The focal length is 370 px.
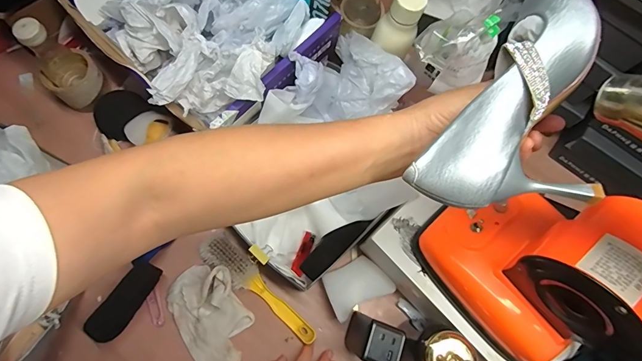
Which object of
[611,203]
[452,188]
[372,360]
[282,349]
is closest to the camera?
[452,188]

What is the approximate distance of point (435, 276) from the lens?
0.537m

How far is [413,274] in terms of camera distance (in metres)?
0.543

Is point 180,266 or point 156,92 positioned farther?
point 180,266

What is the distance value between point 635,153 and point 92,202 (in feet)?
2.563

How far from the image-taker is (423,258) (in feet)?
1.784

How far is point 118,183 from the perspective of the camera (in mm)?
231

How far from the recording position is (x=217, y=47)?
0.577m

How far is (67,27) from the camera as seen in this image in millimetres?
666

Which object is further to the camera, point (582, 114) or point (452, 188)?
point (582, 114)

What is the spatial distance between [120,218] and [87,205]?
21 millimetres

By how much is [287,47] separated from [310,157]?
0.378 metres

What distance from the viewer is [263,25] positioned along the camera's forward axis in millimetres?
610

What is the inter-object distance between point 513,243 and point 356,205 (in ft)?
0.691

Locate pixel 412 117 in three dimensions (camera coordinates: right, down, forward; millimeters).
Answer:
(73, -51, 304)

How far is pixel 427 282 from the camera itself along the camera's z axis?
0.540 metres

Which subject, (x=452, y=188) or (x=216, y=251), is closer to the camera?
(x=452, y=188)

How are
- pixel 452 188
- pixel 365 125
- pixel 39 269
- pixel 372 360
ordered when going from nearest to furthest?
1. pixel 39 269
2. pixel 452 188
3. pixel 365 125
4. pixel 372 360

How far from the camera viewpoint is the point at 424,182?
272 millimetres

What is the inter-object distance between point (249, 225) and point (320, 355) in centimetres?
23.2

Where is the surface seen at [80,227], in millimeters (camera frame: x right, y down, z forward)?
(-143, 28, 212)

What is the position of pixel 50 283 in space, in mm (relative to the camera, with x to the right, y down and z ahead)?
(-145, 55, 193)

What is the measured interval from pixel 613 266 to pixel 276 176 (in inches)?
12.75
